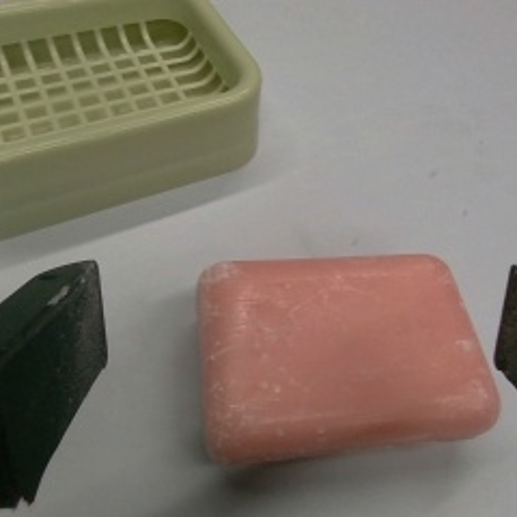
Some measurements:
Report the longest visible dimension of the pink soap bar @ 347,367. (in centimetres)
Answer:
7.3 cm
